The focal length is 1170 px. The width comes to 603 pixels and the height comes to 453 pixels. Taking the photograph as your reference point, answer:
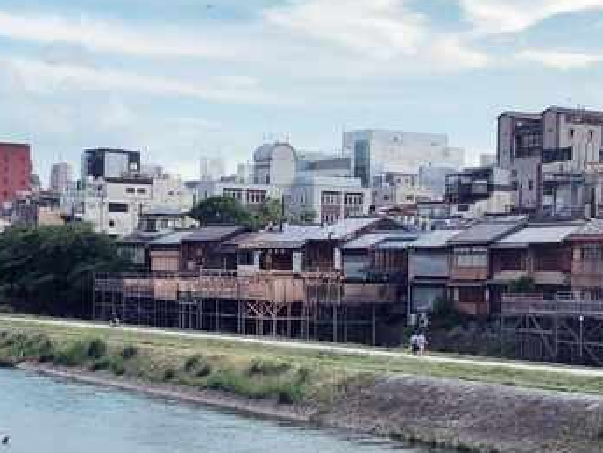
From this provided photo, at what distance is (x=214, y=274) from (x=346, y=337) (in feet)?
35.4

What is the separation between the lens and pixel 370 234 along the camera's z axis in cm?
7433

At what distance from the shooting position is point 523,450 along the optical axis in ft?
125

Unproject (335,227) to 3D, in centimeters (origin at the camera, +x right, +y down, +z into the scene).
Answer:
(223, 7, 7676)

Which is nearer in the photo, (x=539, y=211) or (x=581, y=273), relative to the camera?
(x=581, y=273)

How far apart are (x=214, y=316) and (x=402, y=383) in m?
30.5

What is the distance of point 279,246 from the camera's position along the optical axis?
76308 millimetres

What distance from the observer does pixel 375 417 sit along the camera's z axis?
144 feet

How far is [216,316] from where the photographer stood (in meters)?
73.7

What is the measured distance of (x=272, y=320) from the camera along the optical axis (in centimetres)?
6970

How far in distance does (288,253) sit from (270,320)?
6862 mm

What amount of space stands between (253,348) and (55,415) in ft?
46.6

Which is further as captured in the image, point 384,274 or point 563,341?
point 384,274

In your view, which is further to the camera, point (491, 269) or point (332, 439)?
point (491, 269)

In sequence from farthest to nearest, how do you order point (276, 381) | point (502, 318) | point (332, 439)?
1. point (502, 318)
2. point (276, 381)
3. point (332, 439)

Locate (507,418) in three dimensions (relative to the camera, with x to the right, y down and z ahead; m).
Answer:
(7.07, 6.60, 40.09)

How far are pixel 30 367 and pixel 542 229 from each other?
2862 cm

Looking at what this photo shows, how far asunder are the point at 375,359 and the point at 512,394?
1196 centimetres

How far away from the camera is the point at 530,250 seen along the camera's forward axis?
6076cm

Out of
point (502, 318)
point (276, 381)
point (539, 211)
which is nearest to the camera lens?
point (276, 381)

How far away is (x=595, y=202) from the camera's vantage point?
2823 inches

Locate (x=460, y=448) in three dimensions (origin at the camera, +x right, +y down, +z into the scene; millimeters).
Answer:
(5414, 7570, 39790)

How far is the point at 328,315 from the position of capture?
226 feet
